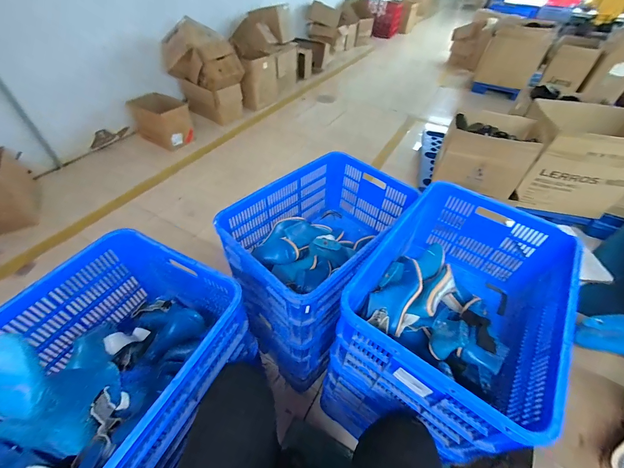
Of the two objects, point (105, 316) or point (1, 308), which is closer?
point (1, 308)

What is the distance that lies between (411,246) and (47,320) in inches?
44.43

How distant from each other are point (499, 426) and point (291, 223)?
77.3cm

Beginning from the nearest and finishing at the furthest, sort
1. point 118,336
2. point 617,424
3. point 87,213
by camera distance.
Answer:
point 617,424 → point 118,336 → point 87,213

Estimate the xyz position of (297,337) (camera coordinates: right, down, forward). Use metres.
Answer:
(-0.045, 0.337, 0.893)

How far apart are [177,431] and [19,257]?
240.3 cm

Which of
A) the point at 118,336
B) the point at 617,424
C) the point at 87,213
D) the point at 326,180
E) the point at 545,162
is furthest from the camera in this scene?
the point at 87,213

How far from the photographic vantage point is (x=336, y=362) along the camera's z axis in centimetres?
82.4

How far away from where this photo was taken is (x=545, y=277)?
810 millimetres

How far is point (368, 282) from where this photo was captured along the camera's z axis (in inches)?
28.70

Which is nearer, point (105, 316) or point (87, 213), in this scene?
point (105, 316)

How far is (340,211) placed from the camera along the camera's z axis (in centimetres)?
131.3

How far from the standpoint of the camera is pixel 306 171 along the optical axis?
108.8 cm

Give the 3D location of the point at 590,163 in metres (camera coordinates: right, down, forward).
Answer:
(1.827, -0.459, 1.807)

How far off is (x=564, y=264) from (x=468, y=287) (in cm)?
31.2

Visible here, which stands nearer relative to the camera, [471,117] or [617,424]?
[617,424]

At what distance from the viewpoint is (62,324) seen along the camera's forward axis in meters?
0.709

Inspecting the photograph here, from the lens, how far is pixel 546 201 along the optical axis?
6.589ft

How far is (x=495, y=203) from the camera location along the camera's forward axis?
2.931 feet

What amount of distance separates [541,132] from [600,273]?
1078mm

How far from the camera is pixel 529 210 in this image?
208.5 cm

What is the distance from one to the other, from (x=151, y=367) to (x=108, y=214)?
2012 mm

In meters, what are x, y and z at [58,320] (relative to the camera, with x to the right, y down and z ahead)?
(-0.640, 0.219, 0.697)
